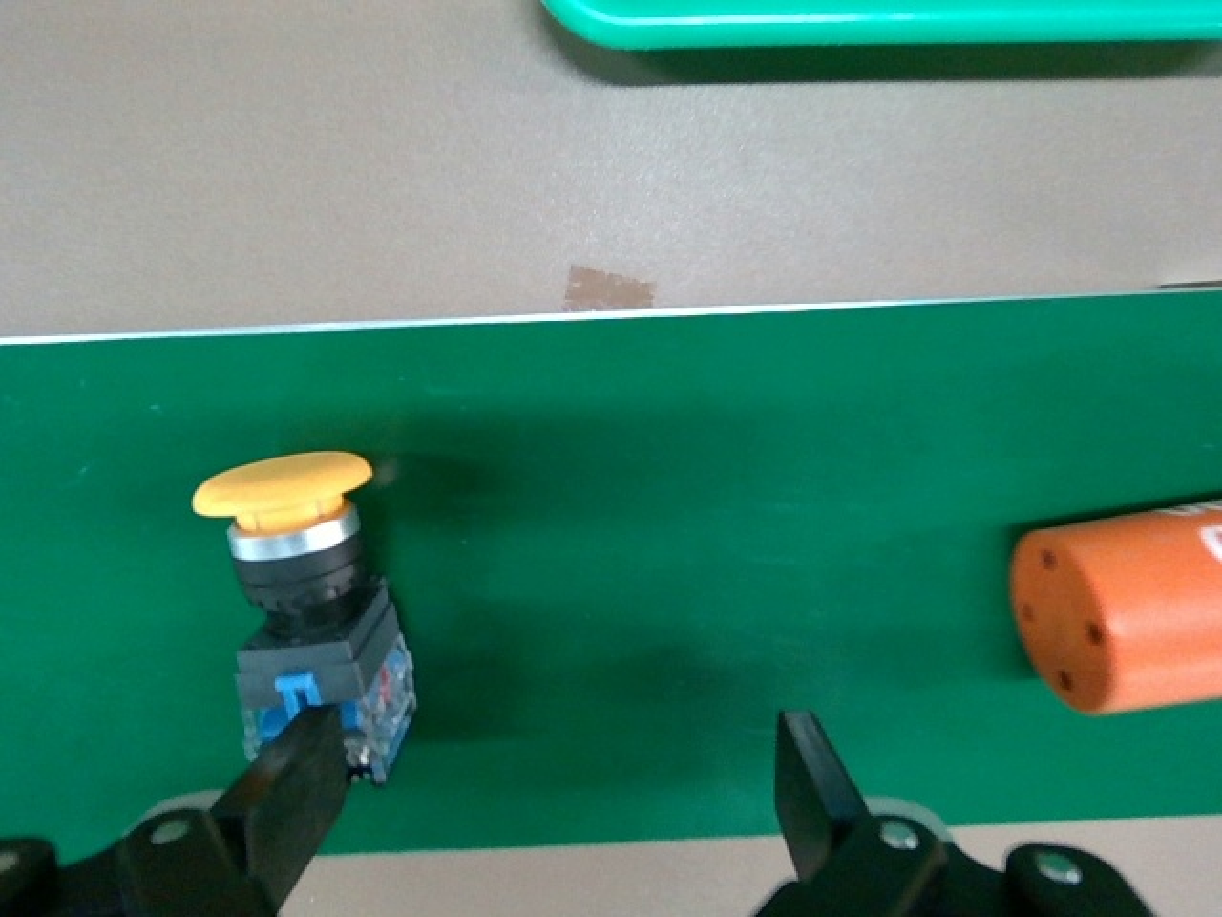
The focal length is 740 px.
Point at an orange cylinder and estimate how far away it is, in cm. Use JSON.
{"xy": [1114, 597], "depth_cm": 16.4}
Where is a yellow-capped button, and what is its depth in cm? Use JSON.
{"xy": [281, 495], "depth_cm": 16.2}
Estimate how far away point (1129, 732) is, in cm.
20.6
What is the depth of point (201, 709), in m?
0.201
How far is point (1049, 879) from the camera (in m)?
0.094
